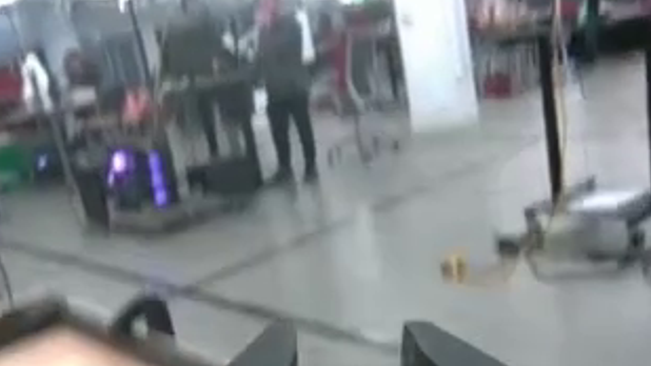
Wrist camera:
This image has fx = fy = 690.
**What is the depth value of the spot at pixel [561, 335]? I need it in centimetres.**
241

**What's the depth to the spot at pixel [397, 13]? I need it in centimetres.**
543

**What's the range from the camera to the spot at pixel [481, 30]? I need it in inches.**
210

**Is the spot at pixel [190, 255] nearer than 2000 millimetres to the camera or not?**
No.

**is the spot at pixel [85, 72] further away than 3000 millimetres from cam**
Yes.

